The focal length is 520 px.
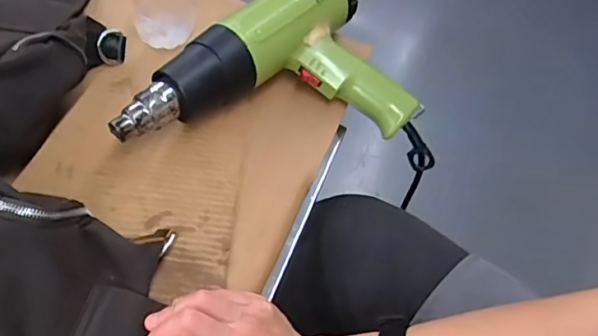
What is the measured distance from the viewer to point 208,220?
444 millimetres

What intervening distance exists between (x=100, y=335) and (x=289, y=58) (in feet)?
0.993

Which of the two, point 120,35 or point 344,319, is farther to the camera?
point 120,35

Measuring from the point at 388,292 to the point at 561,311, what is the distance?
136 mm

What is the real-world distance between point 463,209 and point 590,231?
336mm

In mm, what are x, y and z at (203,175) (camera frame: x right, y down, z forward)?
(-88, 7, 469)

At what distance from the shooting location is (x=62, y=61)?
442mm

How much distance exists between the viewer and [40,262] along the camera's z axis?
1.129ft

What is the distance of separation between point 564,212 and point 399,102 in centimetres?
131.9

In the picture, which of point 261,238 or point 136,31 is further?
point 136,31

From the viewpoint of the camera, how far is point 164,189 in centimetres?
45.3

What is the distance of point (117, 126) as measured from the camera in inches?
16.84

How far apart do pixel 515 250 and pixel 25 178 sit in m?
1.588

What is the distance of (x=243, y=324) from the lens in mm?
379

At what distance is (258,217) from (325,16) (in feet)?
0.681

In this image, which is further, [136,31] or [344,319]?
[136,31]

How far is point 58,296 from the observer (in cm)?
35.0

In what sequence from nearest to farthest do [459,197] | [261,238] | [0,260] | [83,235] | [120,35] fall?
[0,260] < [83,235] < [261,238] < [120,35] < [459,197]

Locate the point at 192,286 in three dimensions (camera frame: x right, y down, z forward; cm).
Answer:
(-8.6, 9.6, 41.1)

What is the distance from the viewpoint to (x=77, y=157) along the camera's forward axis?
0.453 m

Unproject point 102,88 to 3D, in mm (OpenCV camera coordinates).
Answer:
(-196, -80, 502)

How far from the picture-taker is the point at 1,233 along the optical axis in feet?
1.080

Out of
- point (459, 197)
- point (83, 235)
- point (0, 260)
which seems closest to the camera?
point (0, 260)
